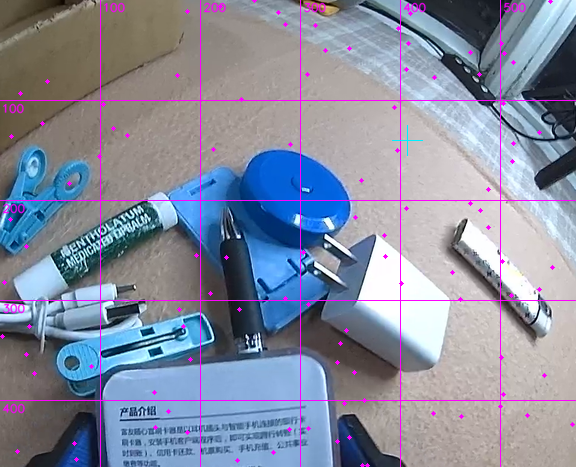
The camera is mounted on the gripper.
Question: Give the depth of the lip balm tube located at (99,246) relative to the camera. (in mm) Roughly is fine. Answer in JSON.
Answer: {"answer_mm": 125}

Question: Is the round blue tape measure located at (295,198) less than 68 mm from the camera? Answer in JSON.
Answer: {"answer": false}

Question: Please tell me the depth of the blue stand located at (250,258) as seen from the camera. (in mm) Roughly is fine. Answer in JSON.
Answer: {"answer_mm": 140}

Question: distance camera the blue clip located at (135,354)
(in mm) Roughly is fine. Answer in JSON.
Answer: {"answer_mm": 103}

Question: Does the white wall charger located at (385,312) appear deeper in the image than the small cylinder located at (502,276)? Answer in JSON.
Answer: {"answer": false}

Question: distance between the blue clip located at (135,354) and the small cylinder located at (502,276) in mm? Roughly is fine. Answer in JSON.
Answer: {"answer_mm": 185}

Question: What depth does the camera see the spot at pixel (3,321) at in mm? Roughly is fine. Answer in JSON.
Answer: {"answer_mm": 99}

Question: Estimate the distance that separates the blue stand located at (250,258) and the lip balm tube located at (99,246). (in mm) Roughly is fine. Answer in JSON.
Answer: {"answer_mm": 57}

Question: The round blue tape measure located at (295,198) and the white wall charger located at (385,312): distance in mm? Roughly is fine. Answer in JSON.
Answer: {"answer_mm": 60}

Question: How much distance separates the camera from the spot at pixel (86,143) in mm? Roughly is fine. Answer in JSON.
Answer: {"answer_mm": 168}

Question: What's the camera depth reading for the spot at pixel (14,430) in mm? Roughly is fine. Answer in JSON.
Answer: {"answer_mm": 93}

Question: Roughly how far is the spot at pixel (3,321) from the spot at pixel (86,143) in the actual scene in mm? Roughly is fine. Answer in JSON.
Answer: {"answer_mm": 104}

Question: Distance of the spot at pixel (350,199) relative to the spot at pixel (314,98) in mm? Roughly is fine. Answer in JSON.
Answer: {"answer_mm": 82}

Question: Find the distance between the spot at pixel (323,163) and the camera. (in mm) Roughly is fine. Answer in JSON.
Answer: {"answer_mm": 197}

